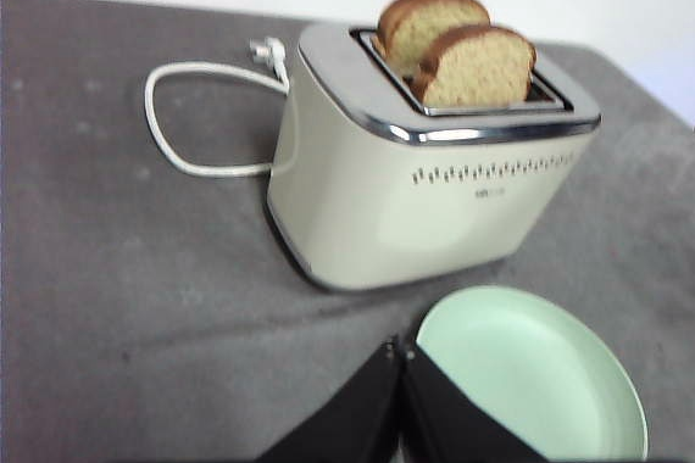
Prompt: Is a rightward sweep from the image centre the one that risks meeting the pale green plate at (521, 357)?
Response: Yes

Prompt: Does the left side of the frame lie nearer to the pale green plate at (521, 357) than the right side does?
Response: No

